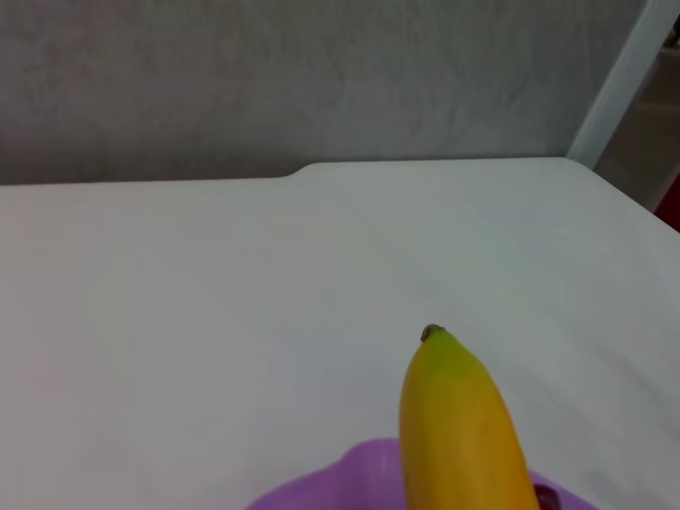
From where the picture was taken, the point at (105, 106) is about 47.7 cm away.
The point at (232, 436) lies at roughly 32.3 cm from the camera.
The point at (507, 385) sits 40.3 cm from the camera.
